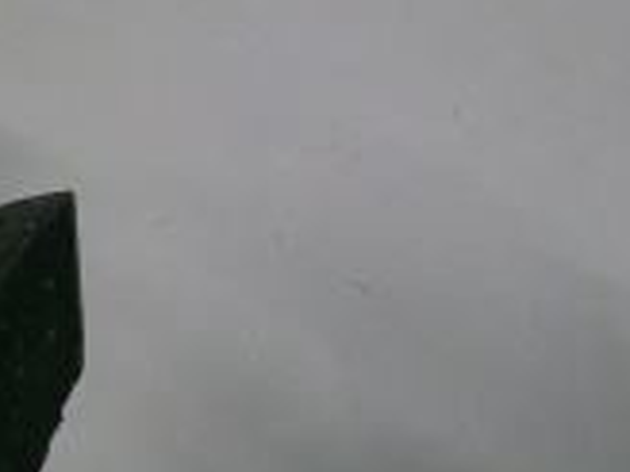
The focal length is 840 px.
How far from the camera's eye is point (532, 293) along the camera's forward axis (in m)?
0.147

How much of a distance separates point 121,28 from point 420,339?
116mm

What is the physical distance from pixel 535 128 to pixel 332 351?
65 millimetres

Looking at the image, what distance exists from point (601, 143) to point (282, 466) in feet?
0.292

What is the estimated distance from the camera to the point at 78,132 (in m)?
0.185

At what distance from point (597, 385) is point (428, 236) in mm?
40

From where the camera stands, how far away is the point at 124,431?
0.458 ft

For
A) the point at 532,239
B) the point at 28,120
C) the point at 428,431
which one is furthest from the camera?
the point at 28,120

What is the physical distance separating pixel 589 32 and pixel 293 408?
0.363 ft

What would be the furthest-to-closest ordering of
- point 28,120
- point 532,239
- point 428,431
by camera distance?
point 28,120, point 532,239, point 428,431

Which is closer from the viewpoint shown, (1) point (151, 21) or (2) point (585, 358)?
(2) point (585, 358)

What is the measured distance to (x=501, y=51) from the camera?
186 millimetres

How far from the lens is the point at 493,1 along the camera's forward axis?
19.7cm

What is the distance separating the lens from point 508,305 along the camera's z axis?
0.478ft

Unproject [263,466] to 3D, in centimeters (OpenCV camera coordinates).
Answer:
(-0.8, 3.6, 13.3)

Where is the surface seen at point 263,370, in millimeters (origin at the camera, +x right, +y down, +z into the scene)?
(-9, 23, 144)

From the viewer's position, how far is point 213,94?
0.188 meters

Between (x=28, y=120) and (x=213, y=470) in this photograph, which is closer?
(x=213, y=470)

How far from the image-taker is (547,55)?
0.603 feet

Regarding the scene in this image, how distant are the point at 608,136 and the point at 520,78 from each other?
2.4 cm

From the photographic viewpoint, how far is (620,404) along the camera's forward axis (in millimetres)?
133

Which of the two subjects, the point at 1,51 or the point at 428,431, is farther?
the point at 1,51

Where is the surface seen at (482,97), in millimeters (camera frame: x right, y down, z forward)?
(36, -30, 178)
